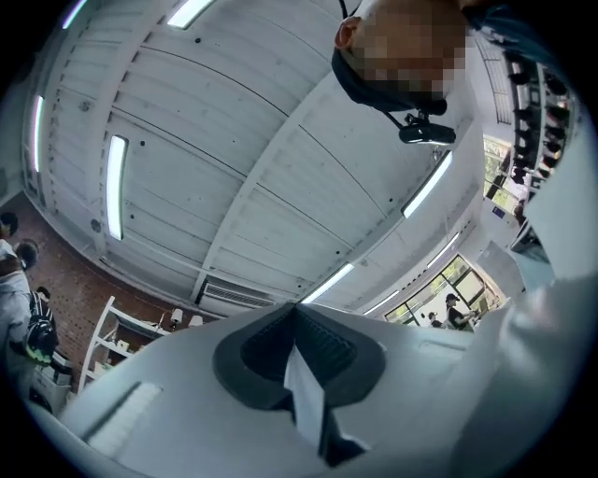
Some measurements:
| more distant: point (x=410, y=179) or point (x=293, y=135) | point (x=410, y=179) |
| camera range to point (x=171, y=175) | 1.20 m |
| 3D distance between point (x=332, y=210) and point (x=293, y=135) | 1.01 m |
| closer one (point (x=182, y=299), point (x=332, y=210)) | point (x=332, y=210) |
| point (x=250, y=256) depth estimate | 2.04 m |
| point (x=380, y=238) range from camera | 1.99 m |
